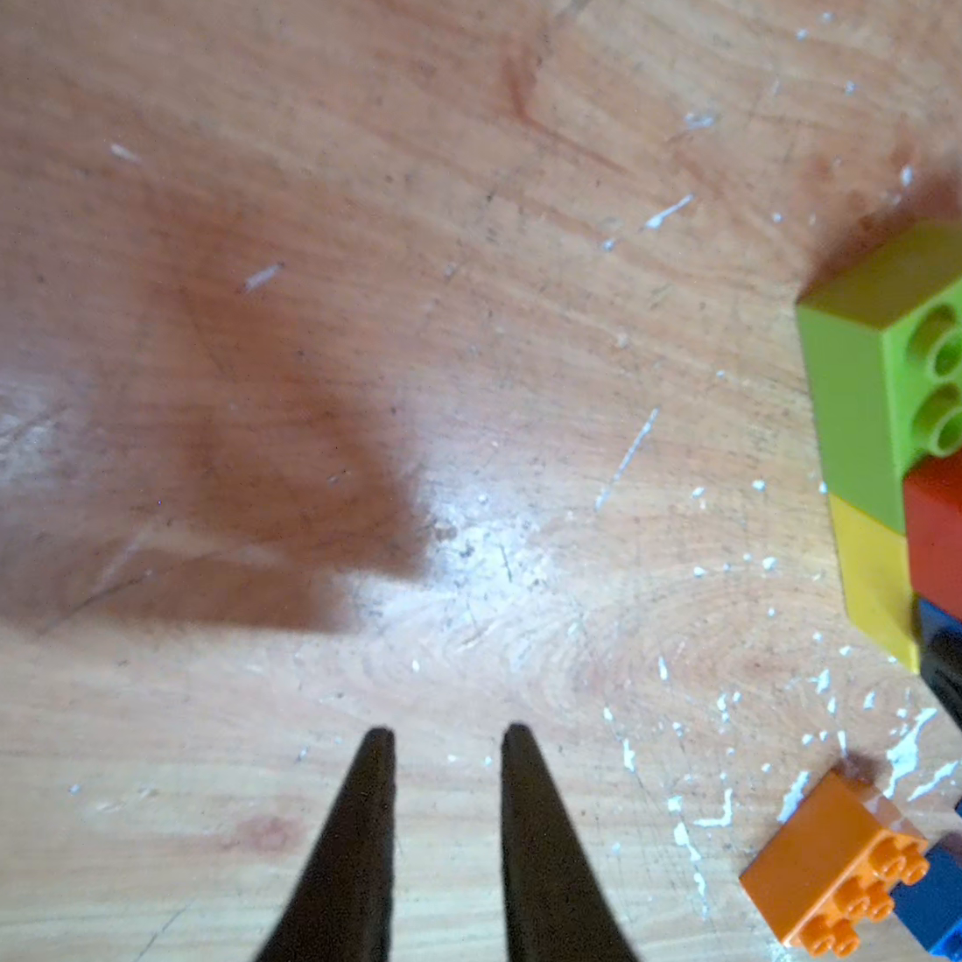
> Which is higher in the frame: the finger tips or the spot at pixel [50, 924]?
The finger tips
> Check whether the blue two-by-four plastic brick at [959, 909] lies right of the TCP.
Yes
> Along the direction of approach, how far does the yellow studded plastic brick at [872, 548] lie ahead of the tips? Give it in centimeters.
4.8 centimeters
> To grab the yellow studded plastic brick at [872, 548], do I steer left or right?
Right
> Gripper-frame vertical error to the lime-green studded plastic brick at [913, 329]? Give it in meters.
Up: 0.055 meters
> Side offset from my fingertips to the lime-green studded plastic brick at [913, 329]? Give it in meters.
Right: 0.083 meters
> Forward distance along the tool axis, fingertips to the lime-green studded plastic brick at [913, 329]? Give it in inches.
1.5 inches
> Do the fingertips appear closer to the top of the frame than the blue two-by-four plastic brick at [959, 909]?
Yes
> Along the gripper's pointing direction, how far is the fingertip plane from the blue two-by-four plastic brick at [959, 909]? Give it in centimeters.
6.0 centimeters
